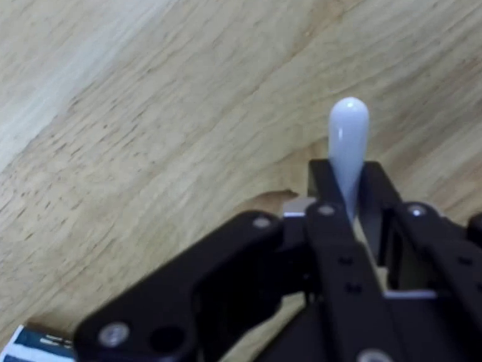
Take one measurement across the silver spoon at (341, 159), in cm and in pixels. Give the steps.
Physical size ≈ 1.3 cm
Endpoints: (328, 159), (363, 159)
Apparent size = 363 - 328 = 35 px
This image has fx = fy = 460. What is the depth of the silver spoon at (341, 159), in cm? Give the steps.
Distance = focal length · physical size / apparent size = 460 · 1.3 / 35 = 17.1 cm
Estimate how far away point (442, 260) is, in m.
0.098
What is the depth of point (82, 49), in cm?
19.8
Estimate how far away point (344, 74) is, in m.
0.196
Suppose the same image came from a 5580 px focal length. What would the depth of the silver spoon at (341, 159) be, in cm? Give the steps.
Distance = focal length · physical size / apparent size = 5580 · 1.3 / 35 = 207.3 cm
